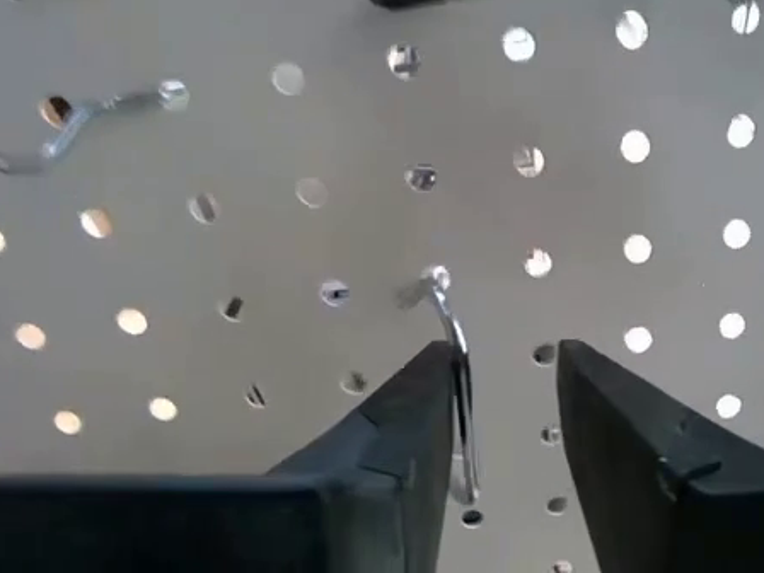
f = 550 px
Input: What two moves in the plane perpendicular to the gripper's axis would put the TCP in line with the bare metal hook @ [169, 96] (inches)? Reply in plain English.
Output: Shift 3.0 in left and 2.0 in up.
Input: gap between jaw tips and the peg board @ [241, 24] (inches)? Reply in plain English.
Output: approx 3.7 in
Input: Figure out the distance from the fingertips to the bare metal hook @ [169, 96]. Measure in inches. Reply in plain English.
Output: 3.8 in, roughly.
